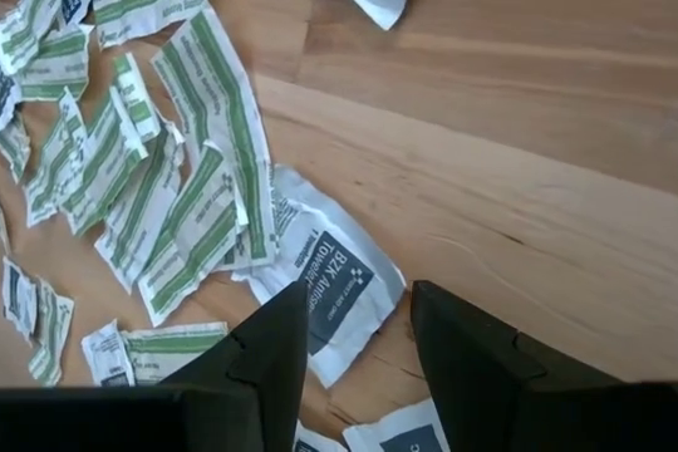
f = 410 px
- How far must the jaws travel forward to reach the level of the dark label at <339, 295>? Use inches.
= 0.4
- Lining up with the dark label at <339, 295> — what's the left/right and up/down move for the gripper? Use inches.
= left by 0.3, down by 0.2
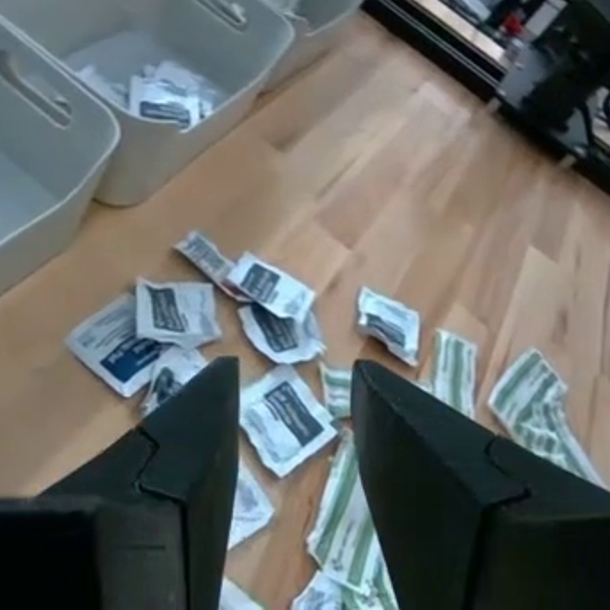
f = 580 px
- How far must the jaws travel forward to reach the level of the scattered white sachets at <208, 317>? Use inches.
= 8.9
